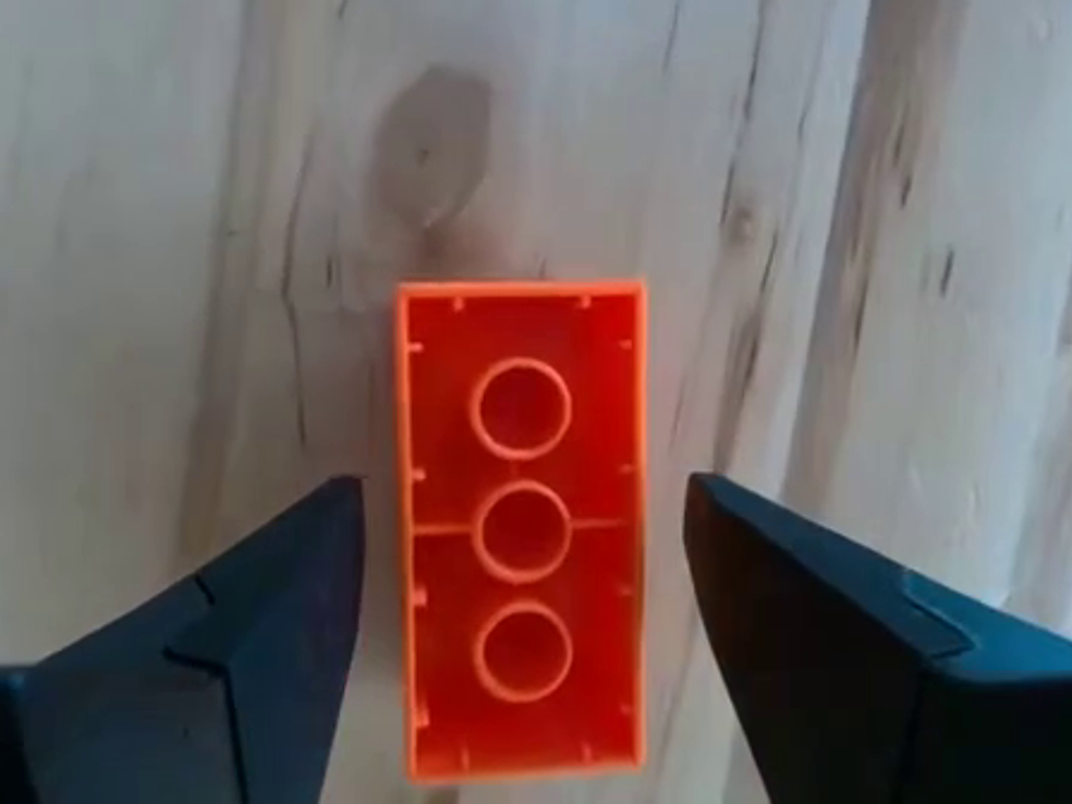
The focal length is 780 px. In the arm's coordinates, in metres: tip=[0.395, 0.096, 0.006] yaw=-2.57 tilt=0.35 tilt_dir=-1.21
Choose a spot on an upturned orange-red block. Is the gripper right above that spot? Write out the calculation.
Upturned orange-red block: pixel (522, 525)
Spot straight below the gripper: (534, 507)
Gap right in the picture: about -0.003 m
Gap up in the picture: about -0.001 m
Picture right, in the arm's axes = (cos(yaw), sin(yaw)) = (cos(-2.57), sin(-2.57)) = (-0.841, -0.541)
Picture up, in the arm's axes = (-sin(yaw), cos(yaw)) = (0.541, -0.841)
Move = gap right * picture right + gap up * picture up = -0.003 * (-0.841, -0.541) + (-0.001) * (0.541, -0.841) = (0.002, 0.002) m
Goal = tip + move = (0.395, 0.096) + (0.002, 0.002) = (0.397, 0.098) m
Distance to move = sqrt(0.002^2 + 0.002^2) = 0.003 m
Lined up (within 0.02 m)? 0.003 < 0.02, so yes
